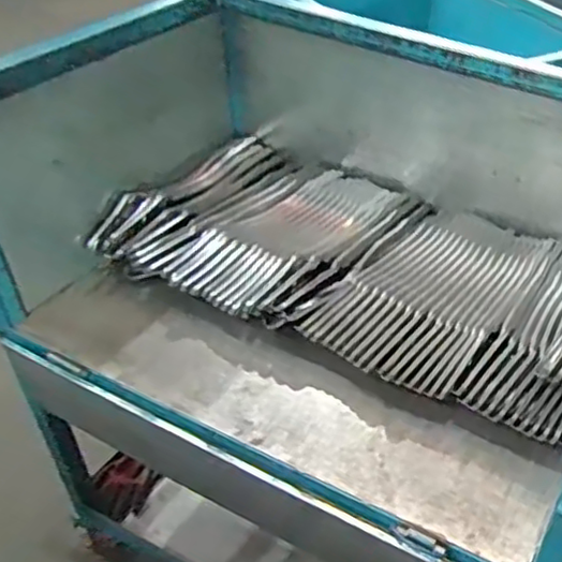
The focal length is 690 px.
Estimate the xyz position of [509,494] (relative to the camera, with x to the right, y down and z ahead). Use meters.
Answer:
(0.332, 0.312, 0.948)

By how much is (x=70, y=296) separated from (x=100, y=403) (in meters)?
0.525

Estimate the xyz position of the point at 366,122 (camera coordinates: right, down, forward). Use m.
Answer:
(0.189, -0.341, 1.493)

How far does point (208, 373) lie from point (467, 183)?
0.657 meters

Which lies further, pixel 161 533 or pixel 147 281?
pixel 161 533

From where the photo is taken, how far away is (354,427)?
106.5 cm

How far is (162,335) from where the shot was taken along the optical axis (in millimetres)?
1289

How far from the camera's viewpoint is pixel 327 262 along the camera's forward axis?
47.80 inches

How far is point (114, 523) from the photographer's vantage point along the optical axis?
1.692 meters

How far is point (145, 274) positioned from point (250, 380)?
0.958ft

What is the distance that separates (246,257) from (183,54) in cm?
51.7

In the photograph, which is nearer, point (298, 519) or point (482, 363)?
point (482, 363)

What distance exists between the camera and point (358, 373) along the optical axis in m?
1.129

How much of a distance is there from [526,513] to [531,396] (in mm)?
170

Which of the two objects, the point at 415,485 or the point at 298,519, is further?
the point at 298,519

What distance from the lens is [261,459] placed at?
1047 mm

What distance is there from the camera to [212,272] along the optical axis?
1274mm

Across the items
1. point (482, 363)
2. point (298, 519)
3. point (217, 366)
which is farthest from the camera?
point (298, 519)

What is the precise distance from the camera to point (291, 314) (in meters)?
1.175

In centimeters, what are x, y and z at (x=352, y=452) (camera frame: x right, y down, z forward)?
(11.0, 25.9, 103.2)

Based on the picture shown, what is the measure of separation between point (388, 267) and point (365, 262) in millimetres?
44

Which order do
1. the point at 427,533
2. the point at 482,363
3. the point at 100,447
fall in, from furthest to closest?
the point at 100,447 → the point at 482,363 → the point at 427,533

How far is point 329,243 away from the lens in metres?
1.272
